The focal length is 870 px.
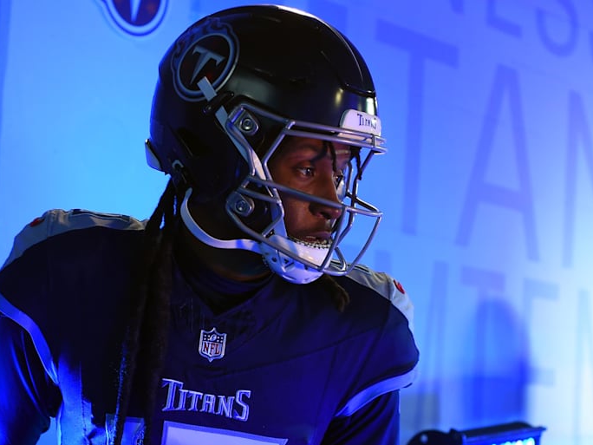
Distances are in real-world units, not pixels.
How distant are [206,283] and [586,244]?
2.18m

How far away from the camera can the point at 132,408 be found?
44.2 inches

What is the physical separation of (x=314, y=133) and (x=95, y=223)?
34 cm

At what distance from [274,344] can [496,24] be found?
183 cm

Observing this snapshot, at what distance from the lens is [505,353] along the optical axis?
2.75 m

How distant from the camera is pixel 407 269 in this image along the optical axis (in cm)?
243

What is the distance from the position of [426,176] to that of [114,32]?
105cm

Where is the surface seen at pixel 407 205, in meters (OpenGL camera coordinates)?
(0.31, 0.05, -2.45)

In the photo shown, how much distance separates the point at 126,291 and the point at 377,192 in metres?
1.27

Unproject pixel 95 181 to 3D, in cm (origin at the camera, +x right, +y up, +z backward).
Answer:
(-41, 8, -179)

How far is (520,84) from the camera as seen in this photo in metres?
2.78

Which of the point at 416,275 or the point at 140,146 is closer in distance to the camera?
the point at 140,146

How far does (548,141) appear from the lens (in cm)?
289

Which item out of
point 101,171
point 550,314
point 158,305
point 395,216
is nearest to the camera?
point 158,305

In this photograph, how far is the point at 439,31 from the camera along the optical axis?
2540mm

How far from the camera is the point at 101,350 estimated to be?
45.4 inches

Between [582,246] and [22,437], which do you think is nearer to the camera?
[22,437]

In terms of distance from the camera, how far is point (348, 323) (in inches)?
48.7

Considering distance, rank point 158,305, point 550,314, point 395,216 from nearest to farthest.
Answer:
point 158,305
point 395,216
point 550,314

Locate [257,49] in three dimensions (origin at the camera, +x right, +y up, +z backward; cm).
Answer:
(-5, 23, -118)

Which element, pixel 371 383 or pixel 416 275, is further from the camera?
pixel 416 275

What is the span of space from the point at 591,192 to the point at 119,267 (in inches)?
90.2

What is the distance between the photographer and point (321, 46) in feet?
3.93
